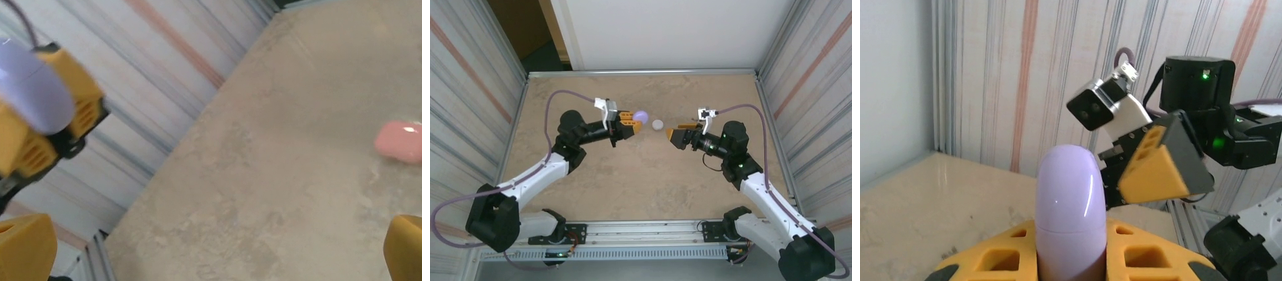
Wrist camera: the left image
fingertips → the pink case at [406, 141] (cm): 32.7
